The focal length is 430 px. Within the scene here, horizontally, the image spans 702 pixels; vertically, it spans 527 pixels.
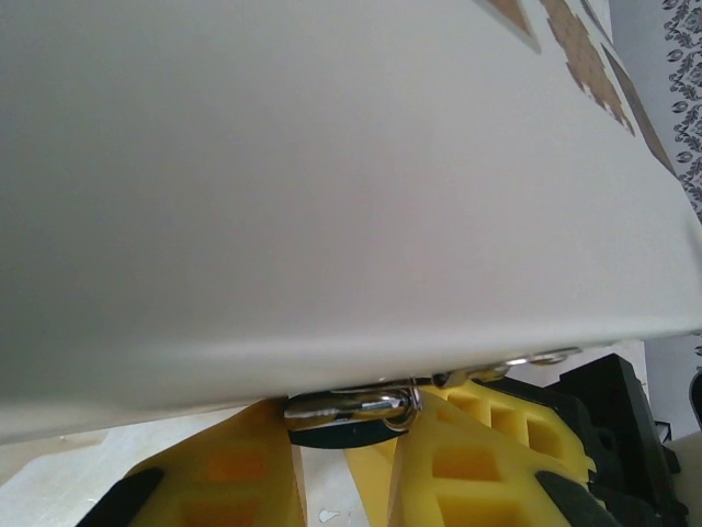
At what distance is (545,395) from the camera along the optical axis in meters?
0.132

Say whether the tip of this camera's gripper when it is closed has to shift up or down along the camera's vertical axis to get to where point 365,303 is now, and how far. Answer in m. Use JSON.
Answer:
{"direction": "up", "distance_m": 0.030}

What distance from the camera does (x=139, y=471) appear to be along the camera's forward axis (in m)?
0.063

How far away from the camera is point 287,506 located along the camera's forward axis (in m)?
0.056

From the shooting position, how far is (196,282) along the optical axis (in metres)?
0.036

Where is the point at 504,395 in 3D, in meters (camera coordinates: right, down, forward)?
(0.048, 0.038, 0.128)

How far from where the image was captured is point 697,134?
497 millimetres

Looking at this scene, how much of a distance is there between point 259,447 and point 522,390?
92 millimetres

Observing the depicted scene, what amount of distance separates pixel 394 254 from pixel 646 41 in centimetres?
64.4

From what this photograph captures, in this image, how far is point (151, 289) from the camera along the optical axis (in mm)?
34

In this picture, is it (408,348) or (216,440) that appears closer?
(408,348)

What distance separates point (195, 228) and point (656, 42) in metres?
0.663

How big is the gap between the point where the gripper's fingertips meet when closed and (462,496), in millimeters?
39

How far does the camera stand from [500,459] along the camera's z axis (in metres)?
0.067

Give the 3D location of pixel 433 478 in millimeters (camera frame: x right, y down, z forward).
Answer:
(13, 31, 62)

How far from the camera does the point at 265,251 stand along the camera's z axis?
0.041m

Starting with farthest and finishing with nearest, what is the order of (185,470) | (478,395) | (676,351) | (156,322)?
(676,351)
(478,395)
(185,470)
(156,322)

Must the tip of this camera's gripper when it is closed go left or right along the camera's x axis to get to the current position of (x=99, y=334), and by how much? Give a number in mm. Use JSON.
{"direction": "left", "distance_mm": 19}

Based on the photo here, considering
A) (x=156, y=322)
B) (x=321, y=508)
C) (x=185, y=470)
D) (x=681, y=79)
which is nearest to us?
(x=156, y=322)

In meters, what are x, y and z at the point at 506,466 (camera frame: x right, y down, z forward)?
(0.025, 0.030, 0.065)

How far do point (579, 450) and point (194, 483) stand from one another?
0.359 ft

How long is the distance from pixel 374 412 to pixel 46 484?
0.112 metres

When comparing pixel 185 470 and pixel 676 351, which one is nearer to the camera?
pixel 185 470

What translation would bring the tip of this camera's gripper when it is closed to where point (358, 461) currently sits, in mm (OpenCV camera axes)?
(3, 20, 26)

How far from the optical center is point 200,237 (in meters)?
0.037

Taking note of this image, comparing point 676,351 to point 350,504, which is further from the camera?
point 676,351

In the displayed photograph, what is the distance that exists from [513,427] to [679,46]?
1.930ft
